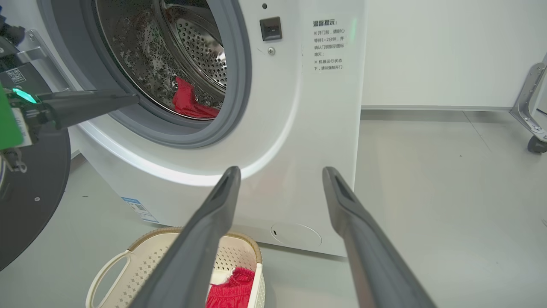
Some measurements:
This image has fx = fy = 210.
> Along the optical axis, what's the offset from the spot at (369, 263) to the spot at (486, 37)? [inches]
Close to 20.2 inches.
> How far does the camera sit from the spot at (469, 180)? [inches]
About 22.0 inches from the camera.
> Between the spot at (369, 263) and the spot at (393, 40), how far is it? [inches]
Best guess: 31.4 inches.
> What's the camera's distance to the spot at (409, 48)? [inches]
About 25.8 inches from the camera.
